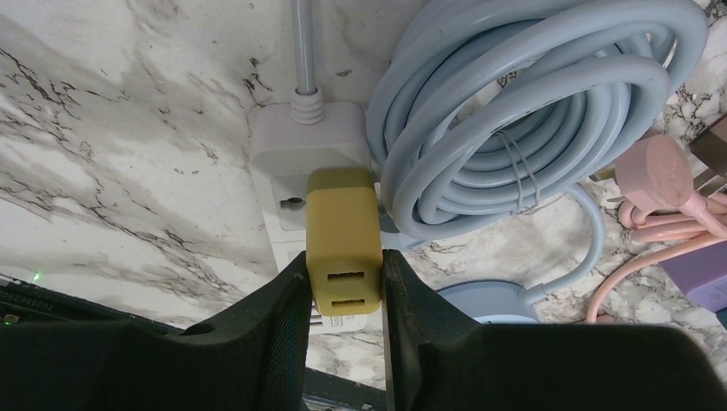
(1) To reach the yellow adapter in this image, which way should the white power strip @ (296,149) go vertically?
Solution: down
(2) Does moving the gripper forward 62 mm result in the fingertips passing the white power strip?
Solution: Yep
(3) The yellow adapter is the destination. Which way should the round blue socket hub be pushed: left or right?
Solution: left
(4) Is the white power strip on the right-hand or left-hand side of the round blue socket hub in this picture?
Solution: left
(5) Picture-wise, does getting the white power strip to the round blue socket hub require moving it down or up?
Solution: down
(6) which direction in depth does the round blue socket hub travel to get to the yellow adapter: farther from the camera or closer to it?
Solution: closer
